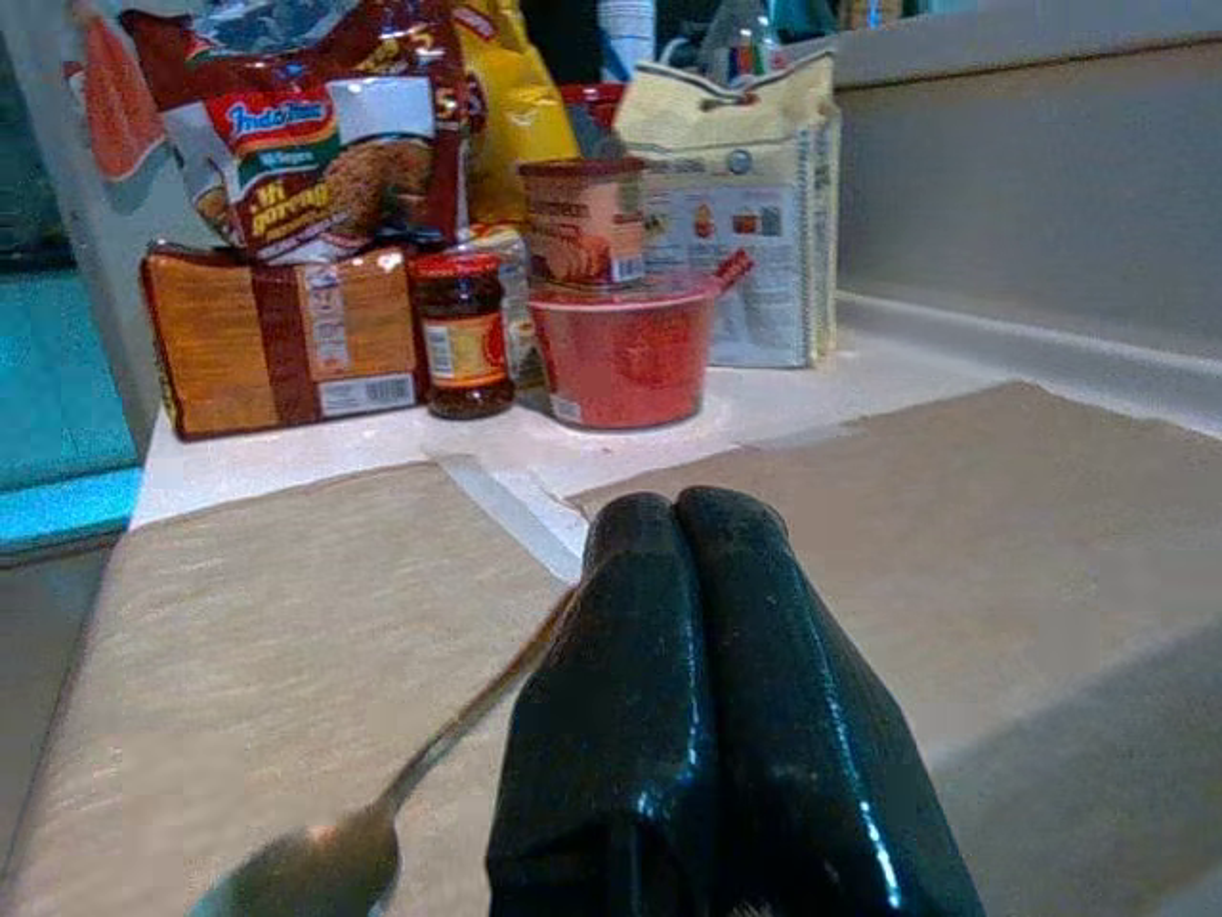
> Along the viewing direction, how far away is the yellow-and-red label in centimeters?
50.3
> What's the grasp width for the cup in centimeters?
10.4
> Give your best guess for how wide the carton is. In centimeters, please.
10.4
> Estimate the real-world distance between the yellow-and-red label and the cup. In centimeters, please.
11.4
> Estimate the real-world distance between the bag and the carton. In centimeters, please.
13.3
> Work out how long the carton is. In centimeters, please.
15.8
